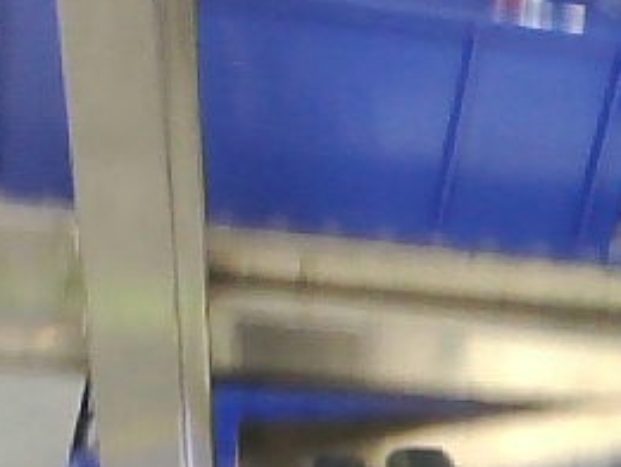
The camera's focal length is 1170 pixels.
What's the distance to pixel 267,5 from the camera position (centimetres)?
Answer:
70.7 centimetres
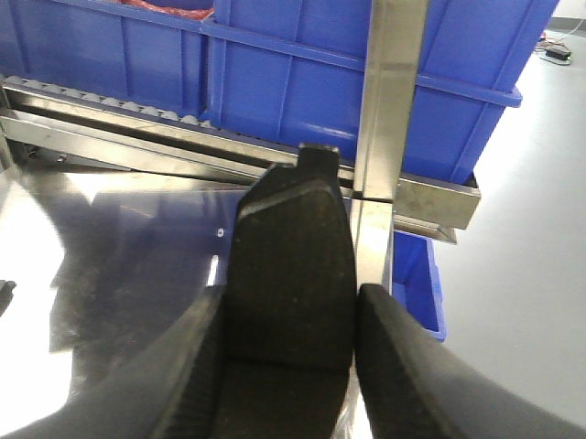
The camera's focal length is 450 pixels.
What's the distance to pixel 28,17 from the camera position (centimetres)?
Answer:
74.1 centimetres
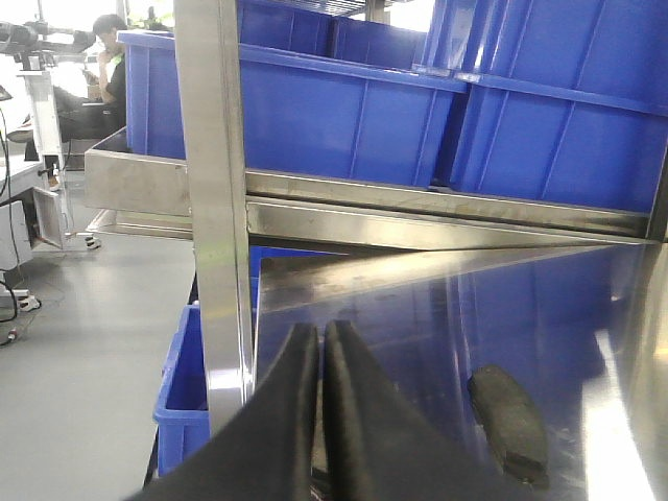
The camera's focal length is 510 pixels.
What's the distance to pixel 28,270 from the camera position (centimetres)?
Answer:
252.7 centimetres
